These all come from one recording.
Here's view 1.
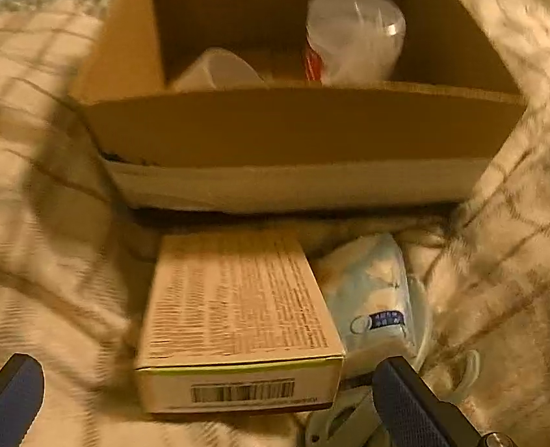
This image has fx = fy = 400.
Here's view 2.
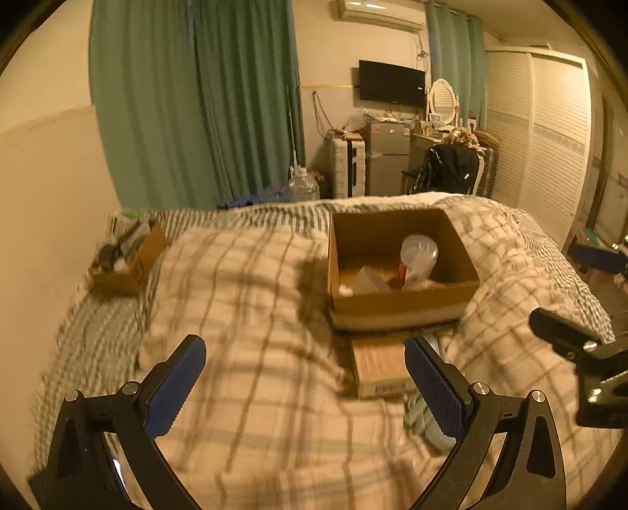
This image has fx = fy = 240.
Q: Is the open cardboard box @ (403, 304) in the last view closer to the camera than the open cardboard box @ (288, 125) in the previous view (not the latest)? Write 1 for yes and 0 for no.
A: 0
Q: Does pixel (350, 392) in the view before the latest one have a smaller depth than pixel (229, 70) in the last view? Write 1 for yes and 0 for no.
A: 1
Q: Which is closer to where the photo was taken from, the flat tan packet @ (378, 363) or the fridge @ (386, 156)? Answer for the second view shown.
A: The flat tan packet.
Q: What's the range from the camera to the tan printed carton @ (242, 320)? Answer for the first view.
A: Around 15.2 cm.
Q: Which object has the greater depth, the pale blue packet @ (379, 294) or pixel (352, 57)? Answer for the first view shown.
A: Pixel (352, 57).
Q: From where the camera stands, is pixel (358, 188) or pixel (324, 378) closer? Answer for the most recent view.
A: Pixel (324, 378).
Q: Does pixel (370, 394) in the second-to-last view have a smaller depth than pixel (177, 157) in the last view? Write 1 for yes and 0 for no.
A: 1
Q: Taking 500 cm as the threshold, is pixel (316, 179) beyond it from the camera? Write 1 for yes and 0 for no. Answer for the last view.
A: 0
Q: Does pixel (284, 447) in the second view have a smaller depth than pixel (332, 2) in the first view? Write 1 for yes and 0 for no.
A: 1
